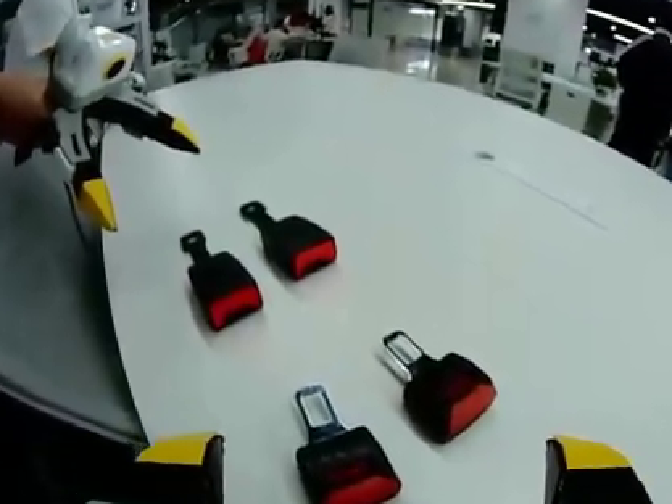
[request] Quick one: depth of the spot at (178, 165)? (in cm)
[reply] 57
[request] Now determine: the spot at (107, 408) or the spot at (511, 21), which is farther from the camera?
[reply] spot at (511, 21)
[request] closest to cam between the spot at (656, 219) and the spot at (539, 432)?
[reply] spot at (539, 432)
[request] Depth comparison between the spot at (479, 498) and the spot at (94, 316): which is farther?
[reply] spot at (94, 316)
[request] In three-dimensional space, how far apart are the spot at (479, 498) and the spot at (94, 316)? (in cm)
[reply] 38
